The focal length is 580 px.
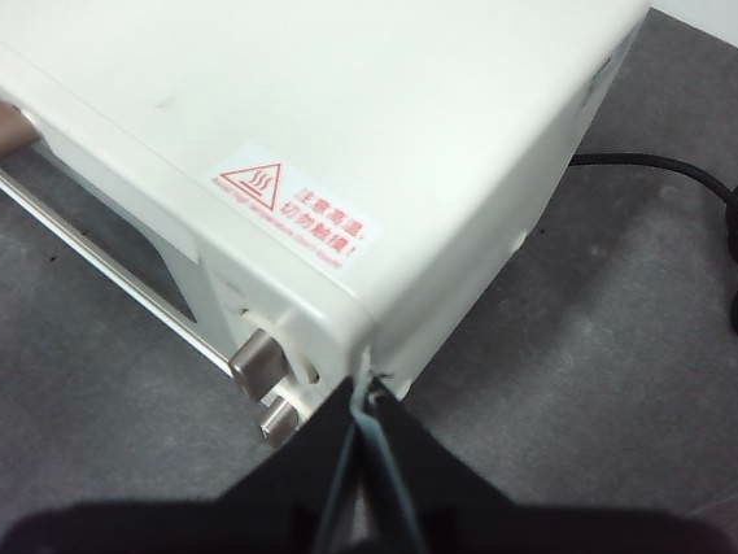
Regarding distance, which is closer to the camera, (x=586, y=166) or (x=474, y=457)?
(x=474, y=457)

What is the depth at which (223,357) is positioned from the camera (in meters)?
0.323

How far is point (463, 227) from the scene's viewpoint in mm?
185

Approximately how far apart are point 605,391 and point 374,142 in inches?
10.15

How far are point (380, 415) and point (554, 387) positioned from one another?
289mm

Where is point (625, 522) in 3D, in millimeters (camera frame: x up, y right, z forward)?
(-24, 25, 57)

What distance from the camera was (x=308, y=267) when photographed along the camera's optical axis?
16.9 centimetres

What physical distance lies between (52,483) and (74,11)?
24.9cm

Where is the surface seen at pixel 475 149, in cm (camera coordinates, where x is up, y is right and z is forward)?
(4.2, 3.5, 19.3)

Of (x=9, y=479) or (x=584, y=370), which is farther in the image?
(x=584, y=370)

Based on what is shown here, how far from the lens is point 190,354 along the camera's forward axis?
36.5cm

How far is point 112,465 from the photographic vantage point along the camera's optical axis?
0.331 m

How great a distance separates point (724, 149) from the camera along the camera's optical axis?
47.2cm

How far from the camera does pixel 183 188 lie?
179 millimetres

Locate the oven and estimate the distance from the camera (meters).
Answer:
(328, 113), 0.196 meters

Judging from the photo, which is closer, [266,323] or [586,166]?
[266,323]

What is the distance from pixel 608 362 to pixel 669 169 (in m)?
0.178

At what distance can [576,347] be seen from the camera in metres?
0.383
